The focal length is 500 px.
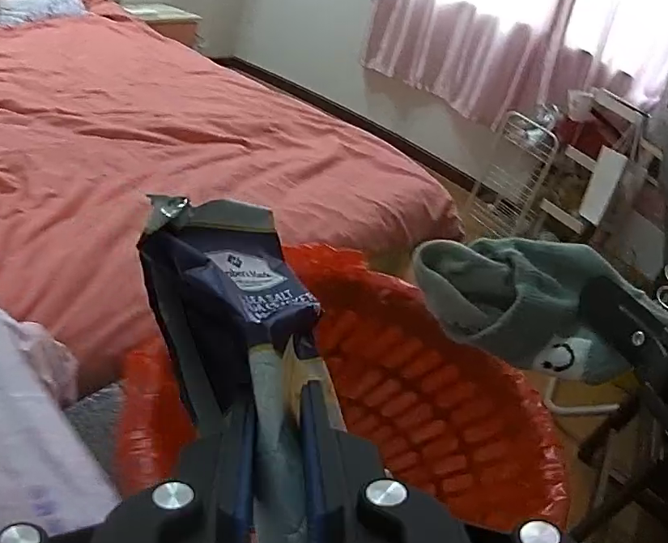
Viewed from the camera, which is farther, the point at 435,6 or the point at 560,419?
the point at 435,6

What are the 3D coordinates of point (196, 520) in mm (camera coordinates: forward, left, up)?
(70, 21, -39)

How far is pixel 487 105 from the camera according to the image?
214.9cm

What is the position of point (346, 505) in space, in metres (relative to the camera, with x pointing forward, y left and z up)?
(0.076, -0.003, -0.038)

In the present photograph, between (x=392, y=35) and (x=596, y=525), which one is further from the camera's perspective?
(x=392, y=35)

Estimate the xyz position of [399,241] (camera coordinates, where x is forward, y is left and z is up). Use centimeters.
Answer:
(107.0, -14.2, 6.5)

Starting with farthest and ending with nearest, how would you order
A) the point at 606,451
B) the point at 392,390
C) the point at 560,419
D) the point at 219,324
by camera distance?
1. the point at 560,419
2. the point at 606,451
3. the point at 392,390
4. the point at 219,324

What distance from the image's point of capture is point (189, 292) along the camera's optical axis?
0.411 ft

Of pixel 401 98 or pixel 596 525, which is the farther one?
pixel 401 98

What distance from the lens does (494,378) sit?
0.34 metres

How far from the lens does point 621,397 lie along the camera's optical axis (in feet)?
4.89

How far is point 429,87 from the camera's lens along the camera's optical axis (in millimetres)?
2339

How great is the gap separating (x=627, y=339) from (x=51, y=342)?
54.1 cm

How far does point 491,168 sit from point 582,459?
1.49 m

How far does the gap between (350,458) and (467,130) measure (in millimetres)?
2474

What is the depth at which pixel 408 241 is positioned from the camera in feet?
3.66

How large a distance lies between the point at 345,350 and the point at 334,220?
1.780ft

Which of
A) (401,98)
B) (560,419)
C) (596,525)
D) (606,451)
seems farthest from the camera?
(401,98)

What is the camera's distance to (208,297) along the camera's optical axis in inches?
4.82

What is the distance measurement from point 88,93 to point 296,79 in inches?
74.10

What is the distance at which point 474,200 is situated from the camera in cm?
229.5

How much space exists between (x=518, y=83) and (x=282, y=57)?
58.02 inches

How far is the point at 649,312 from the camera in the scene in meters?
0.15
